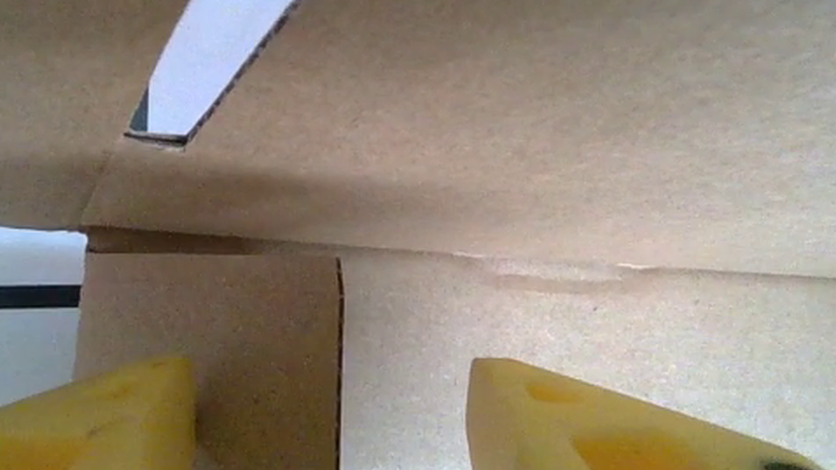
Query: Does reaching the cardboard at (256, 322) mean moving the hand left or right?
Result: Left!
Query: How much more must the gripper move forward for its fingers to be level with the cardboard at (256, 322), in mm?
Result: About 10 mm along the axis.
